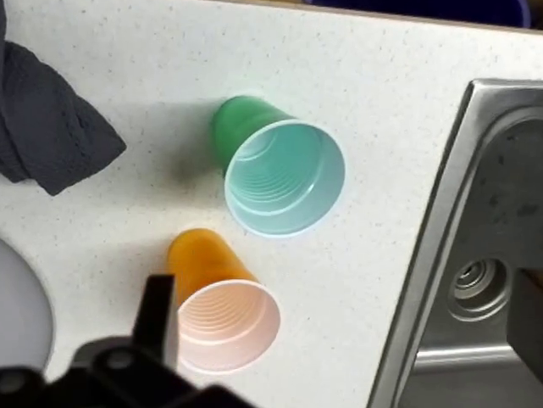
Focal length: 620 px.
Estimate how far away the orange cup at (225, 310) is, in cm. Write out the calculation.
True span ≈ 12.2 cm
Edge pixels: (216, 233), (233, 371)
Apparent span = √((233 − 216)² + (371 − 233)²) = 139 px
Depth = focal length × true span ÷ apparent span = 620 × 12.2 ÷ 139 = 54.4 cm
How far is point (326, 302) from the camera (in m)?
0.653
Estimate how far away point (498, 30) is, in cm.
55.6
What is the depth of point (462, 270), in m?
0.816
